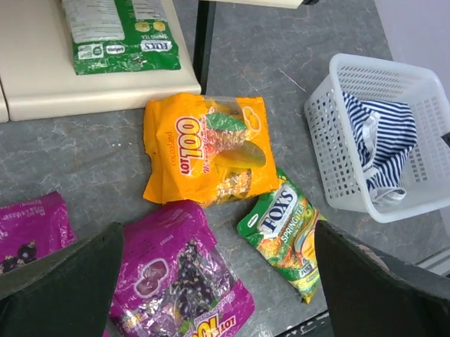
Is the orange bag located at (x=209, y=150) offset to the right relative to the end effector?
no
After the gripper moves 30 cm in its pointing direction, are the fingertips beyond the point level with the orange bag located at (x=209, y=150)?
yes
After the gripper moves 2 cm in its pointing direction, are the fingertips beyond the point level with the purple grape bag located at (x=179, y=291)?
no
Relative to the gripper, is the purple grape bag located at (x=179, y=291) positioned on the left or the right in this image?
left
